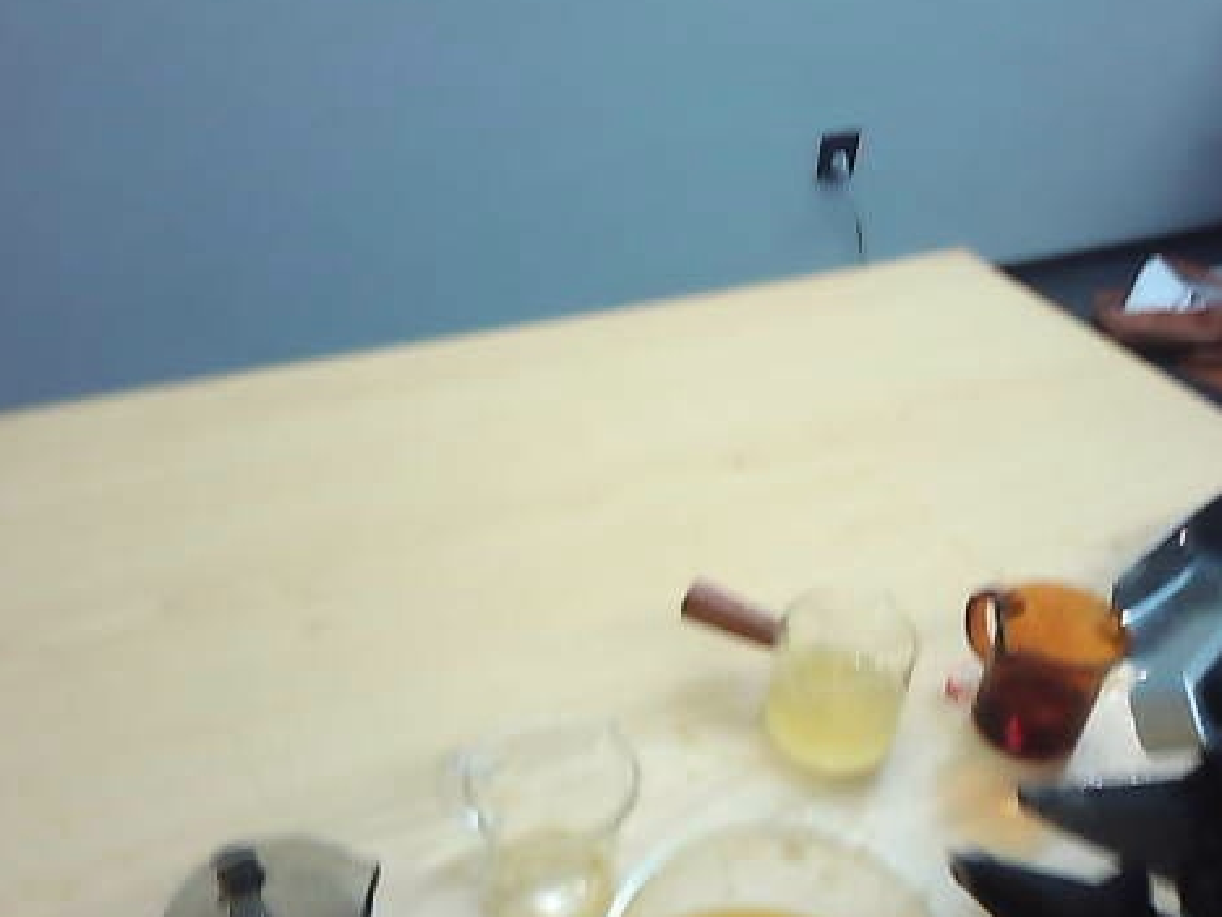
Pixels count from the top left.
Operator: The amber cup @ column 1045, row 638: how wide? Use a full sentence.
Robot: Edge to edge, the amber cup @ column 1045, row 638 spans 5.4 centimeters.
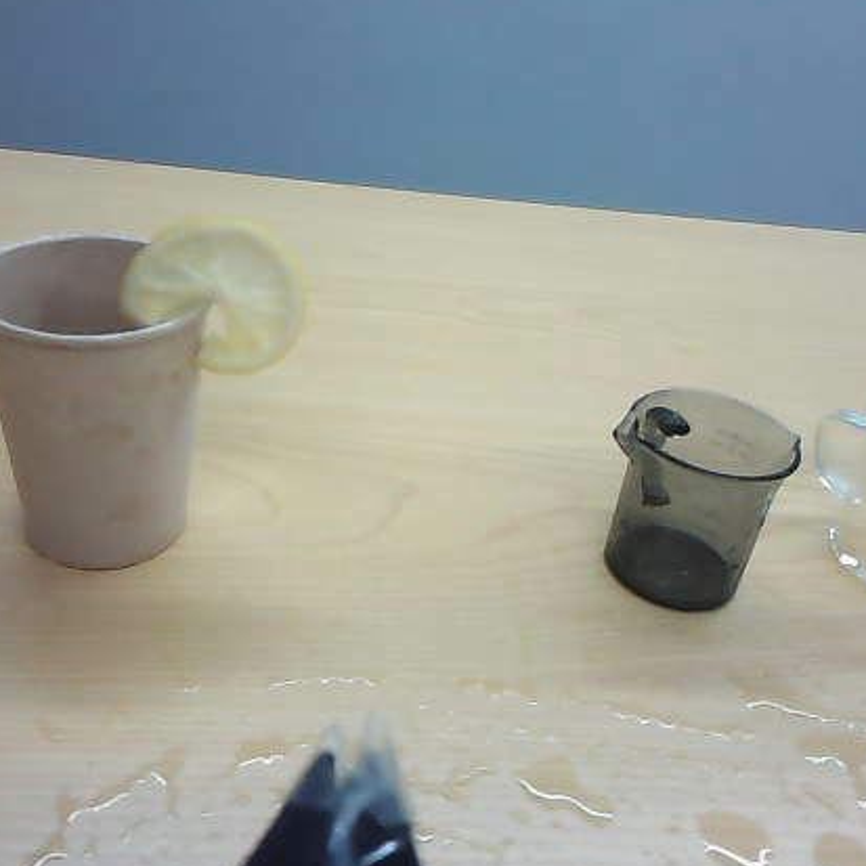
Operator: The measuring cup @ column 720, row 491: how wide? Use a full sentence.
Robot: Edge to edge, the measuring cup @ column 720, row 491 spans 4.9 centimeters.
